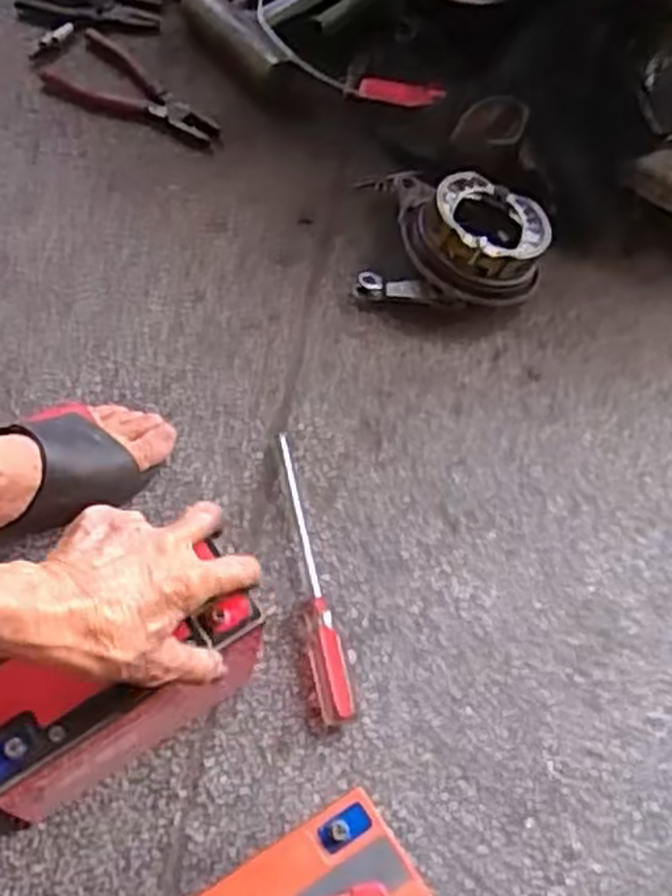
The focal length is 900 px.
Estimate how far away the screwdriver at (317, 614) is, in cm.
68.5
